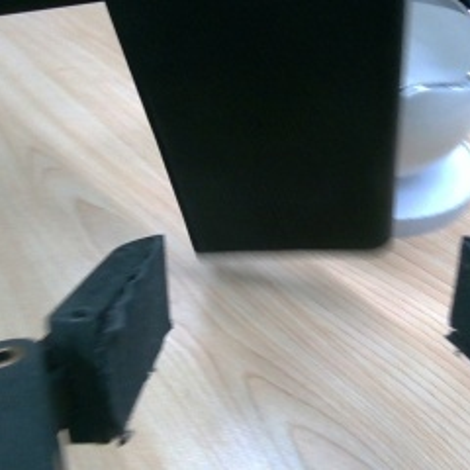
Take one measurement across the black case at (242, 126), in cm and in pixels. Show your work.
Physical size ≈ 9.4 cm
Edges: (153, 126), (394, 126)
Apparent size = 394 - 153 = 241 px
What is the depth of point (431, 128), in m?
0.216
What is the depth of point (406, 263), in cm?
24.2
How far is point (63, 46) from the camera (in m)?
0.426
